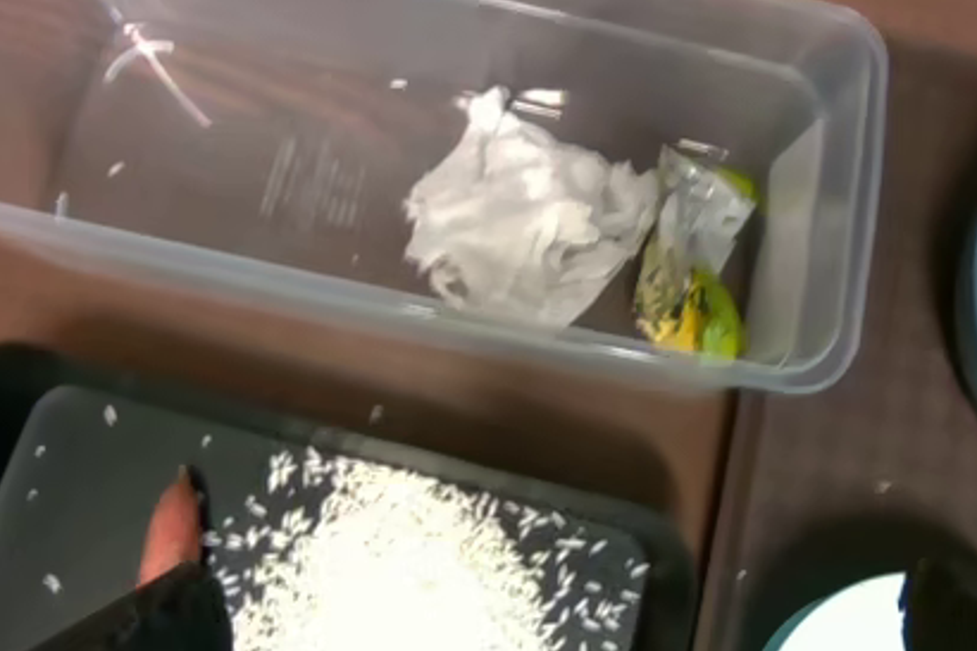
Does reaching the black tray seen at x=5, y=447 mean moving the hand left or right?
Left.
Does reaching the carrot mean moving the hand left or right?
Left.
How much reach is still needed along the approach axis to get level with the black tray, in millimeters?
Approximately 171 mm.
What is the Euclidean distance from the gripper fingertips to the crumpled wrapper, in millimeters?
Approximately 172 mm.
How far ahead of your fingertips is the carrot, counting only the way the gripper faces, in millimeters?
Approximately 147 mm.
